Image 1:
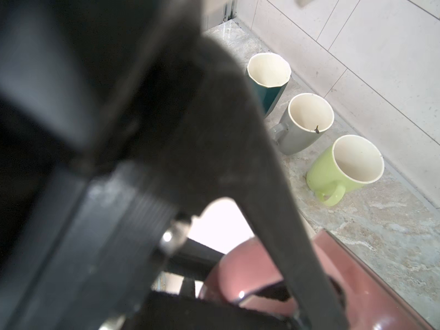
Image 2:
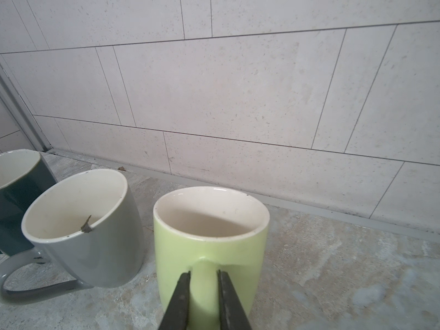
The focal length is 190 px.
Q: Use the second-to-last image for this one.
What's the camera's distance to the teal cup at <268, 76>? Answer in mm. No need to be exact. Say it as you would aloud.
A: four hundred sixteen millimetres
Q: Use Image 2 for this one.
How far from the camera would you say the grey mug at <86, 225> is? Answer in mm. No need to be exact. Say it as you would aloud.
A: one hundred twenty-three millimetres
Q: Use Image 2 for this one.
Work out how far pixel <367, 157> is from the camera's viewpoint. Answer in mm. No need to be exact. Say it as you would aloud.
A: two hundred forty-seven millimetres
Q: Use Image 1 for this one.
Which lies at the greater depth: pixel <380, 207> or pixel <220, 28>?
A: pixel <220, 28>
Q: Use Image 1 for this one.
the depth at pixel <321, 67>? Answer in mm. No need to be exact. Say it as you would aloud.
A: five hundred seven millimetres
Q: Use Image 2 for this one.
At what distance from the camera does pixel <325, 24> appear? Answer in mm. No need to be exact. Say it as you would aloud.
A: two hundred millimetres
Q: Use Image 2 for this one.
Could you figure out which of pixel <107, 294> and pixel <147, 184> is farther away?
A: pixel <147, 184>
